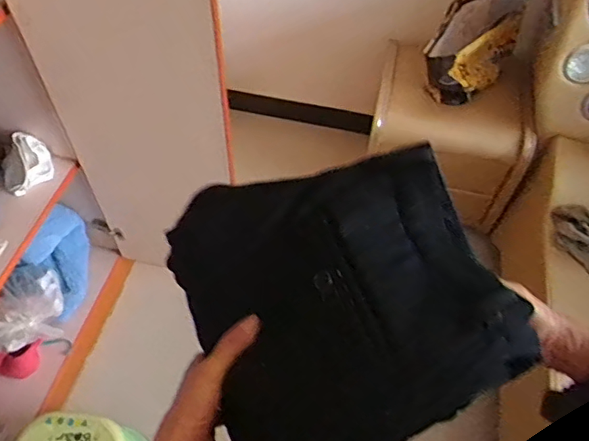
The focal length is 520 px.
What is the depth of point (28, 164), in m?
1.25
